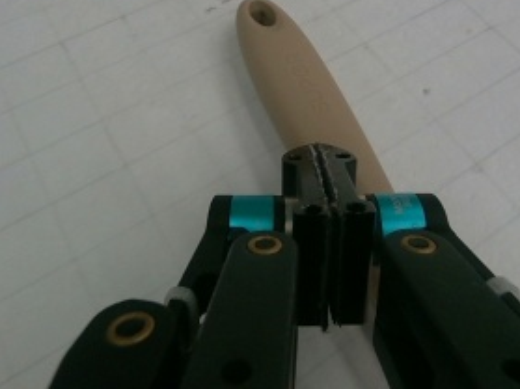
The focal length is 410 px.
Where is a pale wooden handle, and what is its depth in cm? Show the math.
Pixel: (304, 105)
Edge pixels: (273, 120), (337, 85)
Size in pixels = √((337 - 273)² + (120 - 85)²) = 73 px
Physical size ≈ 2.0 cm
Distance from the camera = focal length · physical size / size in pixels = 410 · 2.0 / 73 = 11.2 cm
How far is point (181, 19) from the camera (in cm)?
15.3
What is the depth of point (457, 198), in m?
0.125
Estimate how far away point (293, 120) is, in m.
0.106
